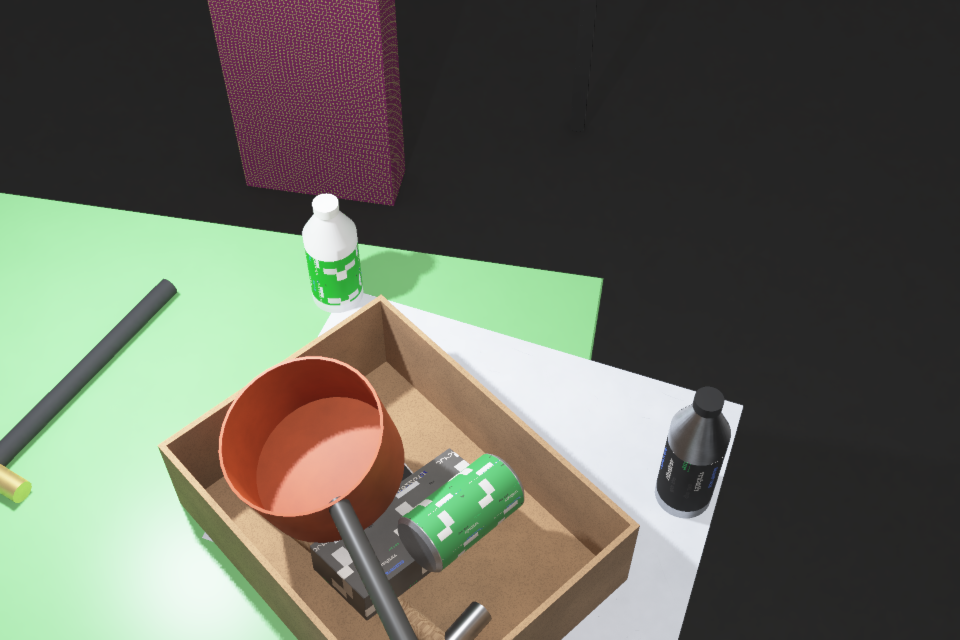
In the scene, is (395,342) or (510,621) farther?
(395,342)

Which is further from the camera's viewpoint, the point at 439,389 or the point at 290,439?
the point at 439,389

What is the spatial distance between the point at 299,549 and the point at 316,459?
0.105 m

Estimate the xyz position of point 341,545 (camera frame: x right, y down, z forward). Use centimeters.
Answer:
(-14.2, 23.1, 119.9)

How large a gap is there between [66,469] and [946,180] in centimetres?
227.5

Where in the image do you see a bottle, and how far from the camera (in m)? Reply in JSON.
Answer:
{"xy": [332, 257], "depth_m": 1.390}

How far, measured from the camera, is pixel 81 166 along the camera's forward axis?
286.9 centimetres

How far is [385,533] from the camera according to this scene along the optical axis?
121.0 cm

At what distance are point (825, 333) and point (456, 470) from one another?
4.962 feet

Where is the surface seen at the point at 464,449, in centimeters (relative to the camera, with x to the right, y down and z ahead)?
(-1.8, 14.9, 134.5)

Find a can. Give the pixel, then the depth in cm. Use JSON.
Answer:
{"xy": [461, 512], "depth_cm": 115.1}

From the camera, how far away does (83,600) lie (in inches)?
48.47

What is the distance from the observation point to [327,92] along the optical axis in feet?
8.341

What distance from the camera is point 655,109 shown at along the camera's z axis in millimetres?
3009

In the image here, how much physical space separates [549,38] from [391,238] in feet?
2.740

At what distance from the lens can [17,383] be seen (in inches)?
55.24

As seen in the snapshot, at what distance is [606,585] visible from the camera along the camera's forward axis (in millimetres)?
1203

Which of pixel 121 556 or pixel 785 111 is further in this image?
pixel 785 111

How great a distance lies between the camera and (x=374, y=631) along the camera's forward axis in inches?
47.58
